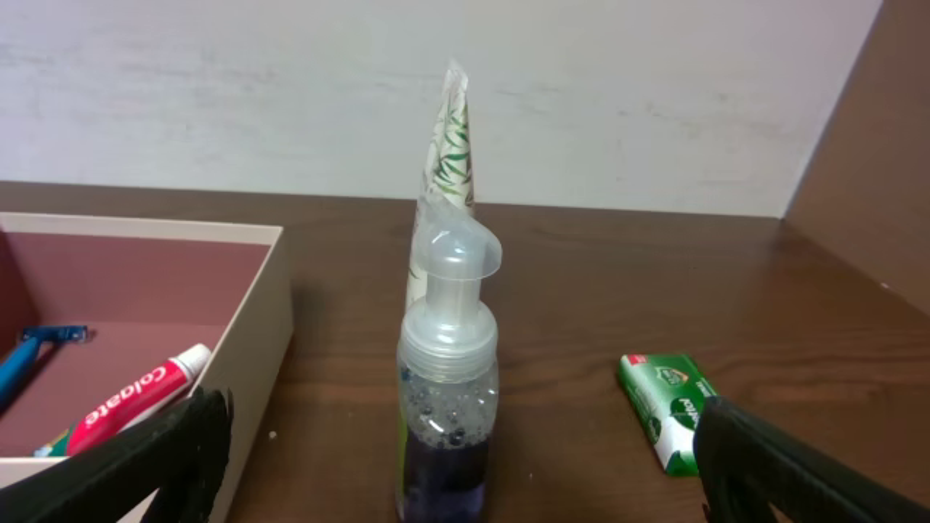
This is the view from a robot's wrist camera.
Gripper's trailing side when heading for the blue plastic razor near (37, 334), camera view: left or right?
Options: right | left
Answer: right
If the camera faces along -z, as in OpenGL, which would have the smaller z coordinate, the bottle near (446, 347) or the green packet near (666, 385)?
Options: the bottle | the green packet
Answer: the green packet
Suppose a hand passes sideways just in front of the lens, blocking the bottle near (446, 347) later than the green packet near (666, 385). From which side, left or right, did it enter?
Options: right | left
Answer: right
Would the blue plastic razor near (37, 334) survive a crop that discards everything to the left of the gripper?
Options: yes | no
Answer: no
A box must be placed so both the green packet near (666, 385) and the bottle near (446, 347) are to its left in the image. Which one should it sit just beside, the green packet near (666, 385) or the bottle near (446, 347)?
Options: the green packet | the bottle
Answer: the green packet
